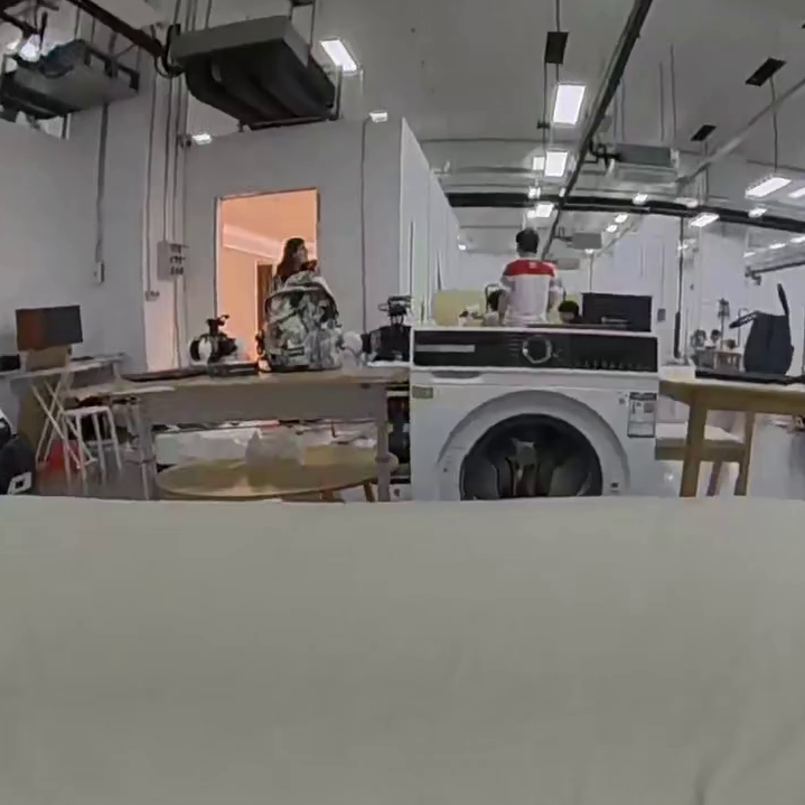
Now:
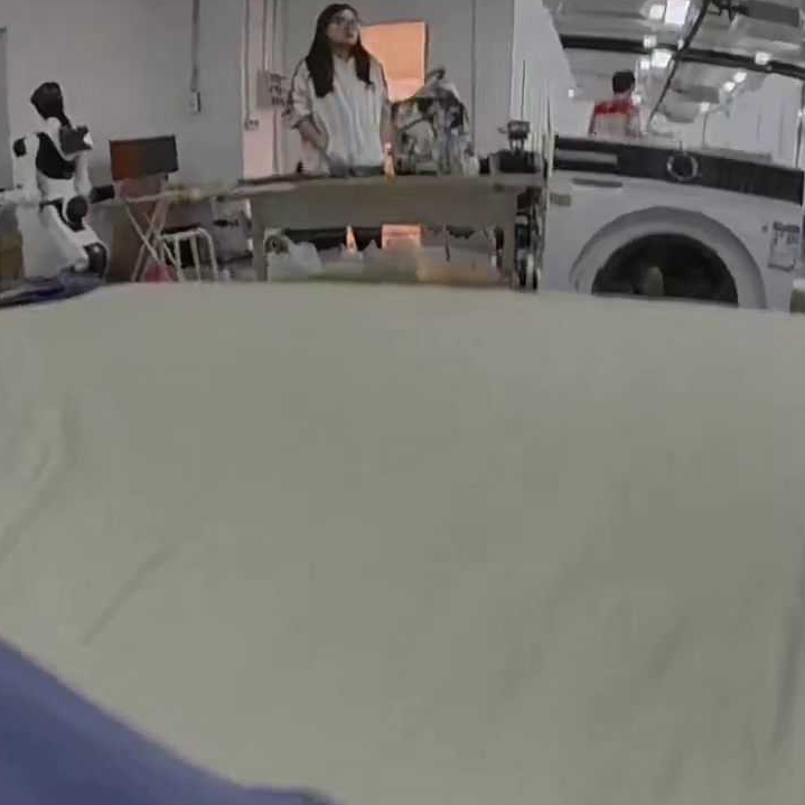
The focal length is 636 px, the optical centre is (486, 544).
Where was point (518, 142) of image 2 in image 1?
[398, 318]
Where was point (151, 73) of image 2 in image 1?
[57, 240]
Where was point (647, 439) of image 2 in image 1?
[445, 703]
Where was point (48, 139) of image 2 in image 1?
out of view
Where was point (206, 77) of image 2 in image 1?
[109, 246]
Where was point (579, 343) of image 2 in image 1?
[412, 575]
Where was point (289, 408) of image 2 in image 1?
[128, 682]
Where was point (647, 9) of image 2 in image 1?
[529, 162]
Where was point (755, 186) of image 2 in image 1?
[609, 360]
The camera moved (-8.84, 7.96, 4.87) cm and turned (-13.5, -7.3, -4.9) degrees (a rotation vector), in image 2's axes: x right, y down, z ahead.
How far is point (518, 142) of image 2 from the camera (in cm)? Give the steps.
Match in image 1: (398, 318)
Lens distortion: too large to triangulate
Estimated depth ≈ 244.8 cm
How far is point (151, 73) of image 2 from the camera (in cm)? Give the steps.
Match in image 1: (57, 240)
Lens distortion: too large to triangulate
Estimated depth ≈ 431.4 cm
